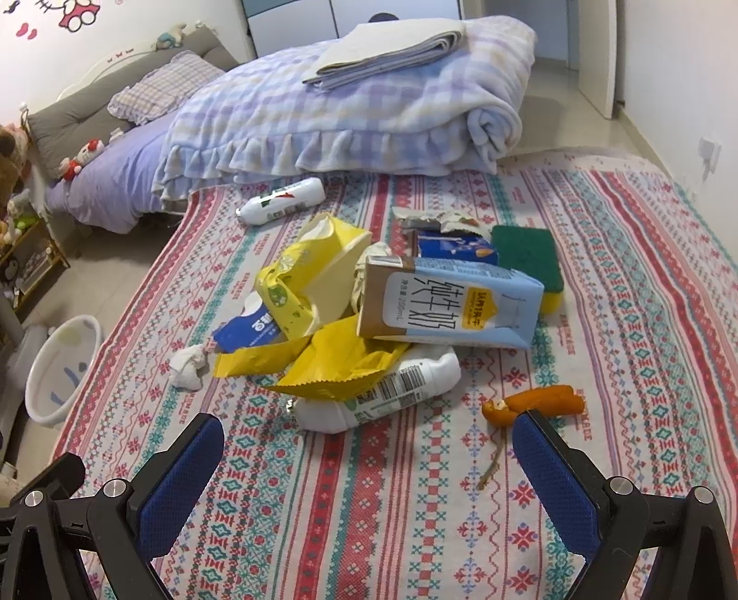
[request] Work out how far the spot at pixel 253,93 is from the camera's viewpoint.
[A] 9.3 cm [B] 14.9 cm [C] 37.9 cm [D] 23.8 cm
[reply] C
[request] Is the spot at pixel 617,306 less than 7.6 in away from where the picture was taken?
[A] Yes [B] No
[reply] B
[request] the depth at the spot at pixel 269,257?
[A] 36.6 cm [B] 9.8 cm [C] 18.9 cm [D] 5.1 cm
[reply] A
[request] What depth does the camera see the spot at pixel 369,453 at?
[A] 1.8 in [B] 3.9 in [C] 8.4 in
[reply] C
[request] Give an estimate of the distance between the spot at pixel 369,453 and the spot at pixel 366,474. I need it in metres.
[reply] 0.016 m.
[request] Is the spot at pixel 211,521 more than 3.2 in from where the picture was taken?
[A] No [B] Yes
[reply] B
